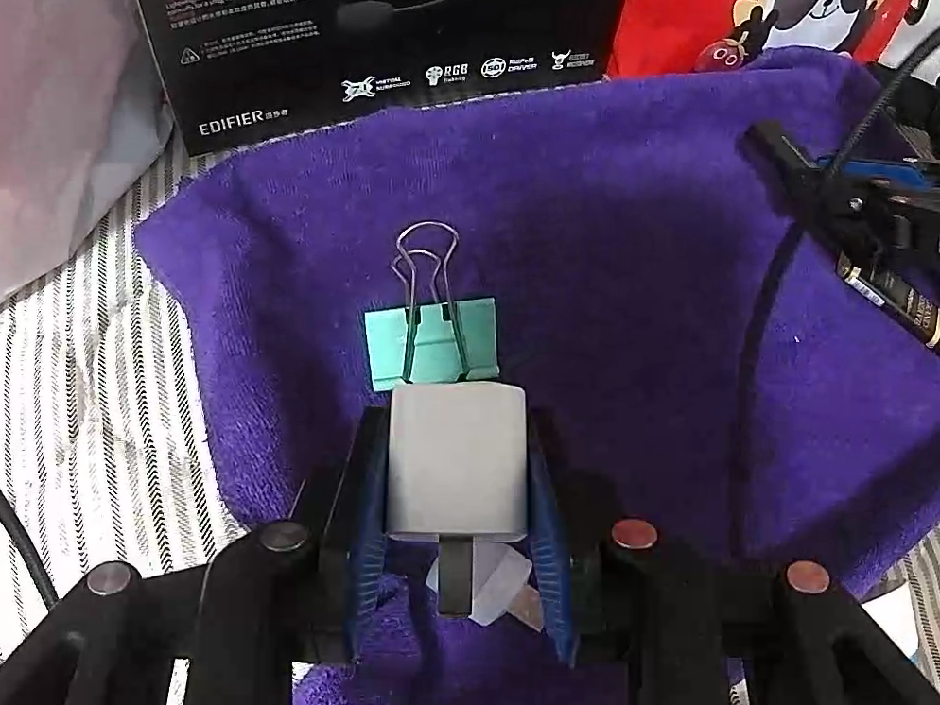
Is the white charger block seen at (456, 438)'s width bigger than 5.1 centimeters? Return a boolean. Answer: false
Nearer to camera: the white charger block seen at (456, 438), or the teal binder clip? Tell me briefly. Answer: Pretty sure it's the white charger block.
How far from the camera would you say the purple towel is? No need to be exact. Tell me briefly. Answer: Roughly 23 centimeters from the viewpoint.
